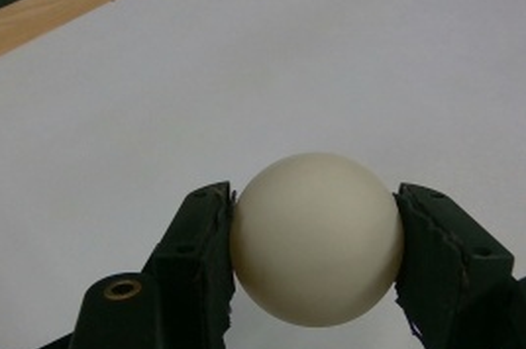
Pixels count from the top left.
open gripper how much for the ball? I need it in centimeters.
Answer: 3.3 cm.
How much distance separates the camera from the ball? I need it in centimeters.
Answer: 7.6 cm.
